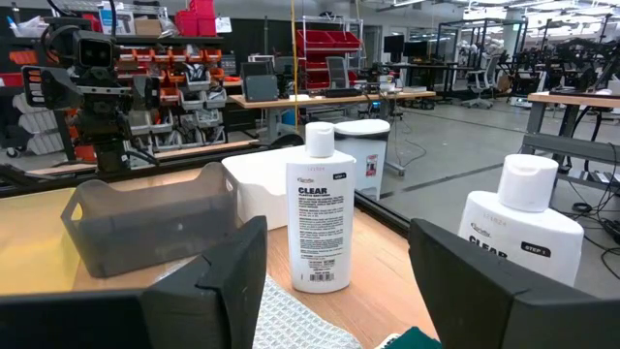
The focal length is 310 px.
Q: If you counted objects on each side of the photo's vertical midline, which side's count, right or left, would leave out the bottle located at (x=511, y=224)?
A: left
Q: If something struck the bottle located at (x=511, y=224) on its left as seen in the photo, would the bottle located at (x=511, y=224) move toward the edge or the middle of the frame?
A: the edge
